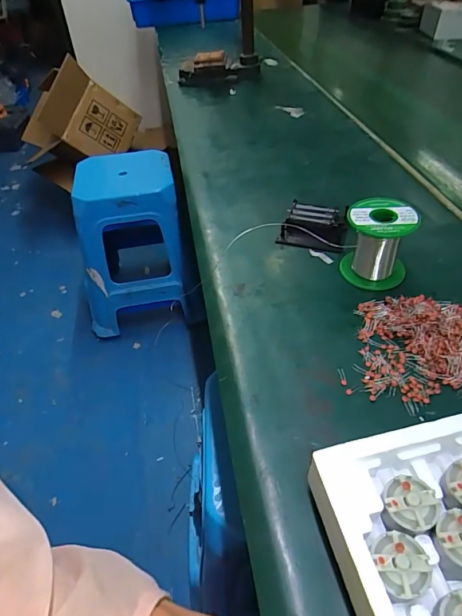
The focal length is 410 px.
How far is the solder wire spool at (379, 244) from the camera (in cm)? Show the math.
Opposite edges: (379, 197), (379, 290)
Physical size ≈ 9.9 cm
Apparent size = 290 - 197 = 93 px
Distance = focal length · physical size / apparent size = 410 · 9.9 / 93 = 43.6 cm
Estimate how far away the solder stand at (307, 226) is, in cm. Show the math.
Opposite edges: (282, 223), (345, 236)
Physical size ≈ 8.0 cm
Apparent size = √((345 - 282)² + (236 - 223)²) = 64 px
Distance = focal length · physical size / apparent size = 410 · 8.0 / 64 = 51.2 cm
